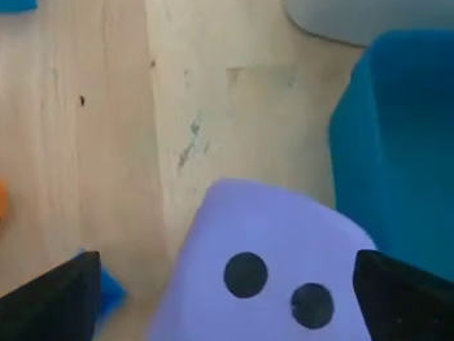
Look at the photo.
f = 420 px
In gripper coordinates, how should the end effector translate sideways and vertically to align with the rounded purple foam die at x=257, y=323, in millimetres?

Shift 15 mm to the right and 39 mm down.

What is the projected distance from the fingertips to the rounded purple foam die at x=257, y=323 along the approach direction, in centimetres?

3 cm along the approach axis.

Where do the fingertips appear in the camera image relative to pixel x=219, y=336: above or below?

The fingertips appear above pixel x=219, y=336 in the camera image.

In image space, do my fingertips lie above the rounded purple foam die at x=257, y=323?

Yes.

